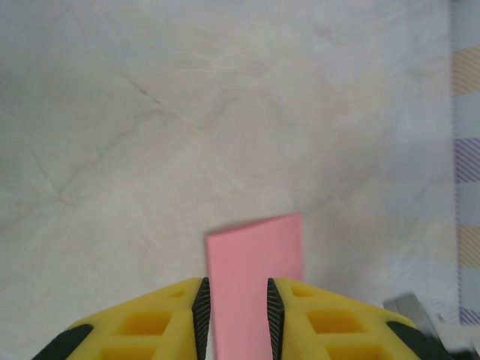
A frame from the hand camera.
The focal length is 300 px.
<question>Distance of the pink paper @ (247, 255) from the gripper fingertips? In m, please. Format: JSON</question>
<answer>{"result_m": 0.115}</answer>
